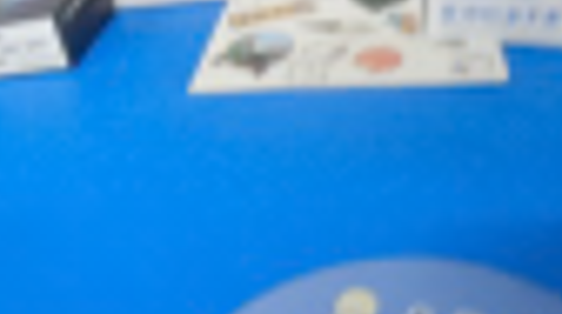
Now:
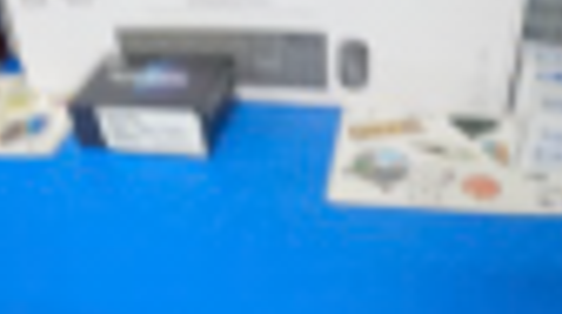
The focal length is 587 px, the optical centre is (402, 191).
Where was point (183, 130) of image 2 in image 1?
[43, 40]
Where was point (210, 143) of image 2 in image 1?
[74, 51]
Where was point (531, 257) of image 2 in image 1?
[439, 133]
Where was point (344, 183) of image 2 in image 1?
[212, 73]
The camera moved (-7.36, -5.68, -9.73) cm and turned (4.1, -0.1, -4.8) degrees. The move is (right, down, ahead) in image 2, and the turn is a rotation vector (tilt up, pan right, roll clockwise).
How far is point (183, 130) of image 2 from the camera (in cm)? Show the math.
In image 1: (43, 40)
Lens distortion: too large to triangulate
Estimated depth ~ 47.7 cm
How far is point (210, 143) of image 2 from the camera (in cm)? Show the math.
In image 1: (74, 51)
Lens distortion: too large to triangulate
Estimated depth ~ 50.3 cm
